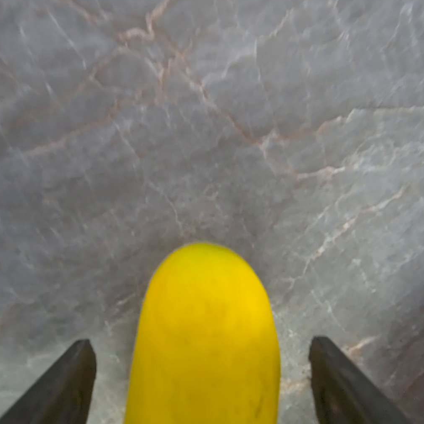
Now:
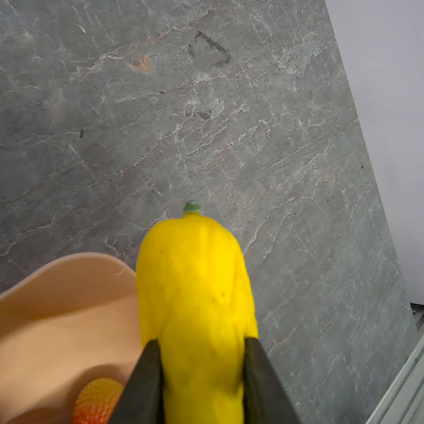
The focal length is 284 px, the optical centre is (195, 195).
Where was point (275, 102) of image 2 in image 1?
out of view
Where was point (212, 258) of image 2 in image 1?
moved
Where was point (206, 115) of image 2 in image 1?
out of view
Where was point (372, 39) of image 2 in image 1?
out of view
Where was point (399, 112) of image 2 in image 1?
out of view
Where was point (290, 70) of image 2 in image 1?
out of view
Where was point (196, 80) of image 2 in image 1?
out of view
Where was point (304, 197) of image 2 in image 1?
out of view
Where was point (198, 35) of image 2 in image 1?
out of view
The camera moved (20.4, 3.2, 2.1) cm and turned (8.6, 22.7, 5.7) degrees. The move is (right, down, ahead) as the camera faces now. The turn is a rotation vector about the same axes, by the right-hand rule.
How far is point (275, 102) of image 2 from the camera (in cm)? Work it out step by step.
Same point in image 1: out of view, so can't triangulate
Estimated depth ≈ 31.0 cm
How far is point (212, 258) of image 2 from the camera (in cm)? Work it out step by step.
Same point in image 1: it moved, so can't triangulate
Estimated depth ≈ 8.3 cm
